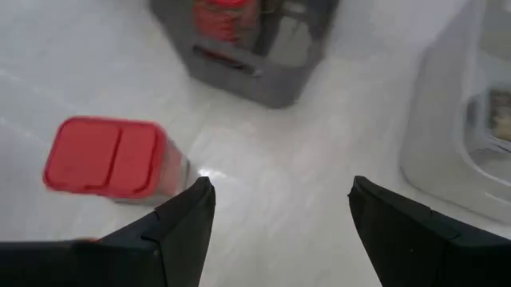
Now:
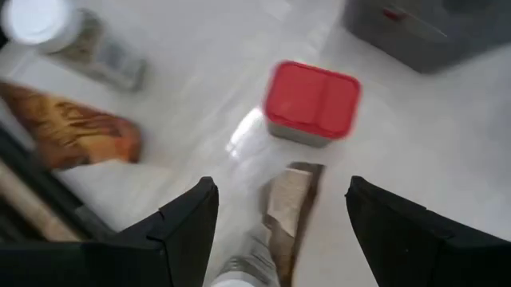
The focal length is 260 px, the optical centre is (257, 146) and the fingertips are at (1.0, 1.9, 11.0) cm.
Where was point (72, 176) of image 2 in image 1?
out of view
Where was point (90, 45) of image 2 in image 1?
out of view
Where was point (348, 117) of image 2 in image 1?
[149, 168]
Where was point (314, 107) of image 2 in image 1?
[107, 164]
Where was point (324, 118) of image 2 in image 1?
[117, 175]
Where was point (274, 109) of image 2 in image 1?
[54, 177]
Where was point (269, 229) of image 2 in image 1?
out of view
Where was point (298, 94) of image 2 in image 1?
[84, 152]
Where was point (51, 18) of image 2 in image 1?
out of view
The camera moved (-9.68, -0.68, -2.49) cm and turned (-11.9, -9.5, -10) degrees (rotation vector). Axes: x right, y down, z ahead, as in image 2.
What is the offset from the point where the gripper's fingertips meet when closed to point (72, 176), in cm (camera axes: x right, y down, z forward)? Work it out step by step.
In image 1: out of view, so can't triangulate
Depth by eye ≈ 26.0 cm
Right of the camera ≈ -18.8 cm
Down from the camera ≈ 3.0 cm
Offset = (right, down, depth) - fingertips = (-18.8, 3.0, 26.0) - (1.0, 1.9, 11.0) = (-19.8, 1.1, 15.0) cm
Would the fingertips close on that exact spot? no
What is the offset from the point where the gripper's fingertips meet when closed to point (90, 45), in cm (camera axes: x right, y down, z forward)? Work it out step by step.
In image 1: out of view, so can't triangulate
Depth by eye ≈ 20.9 cm
Right of the camera ≈ -13.6 cm
Down from the camera ≈ -8.3 cm
Offset = (right, down, depth) - fingertips = (-13.6, -8.3, 20.9) - (1.0, 1.9, 11.0) = (-14.6, -10.2, 9.9) cm
Would the fingertips close on that exact spot? no
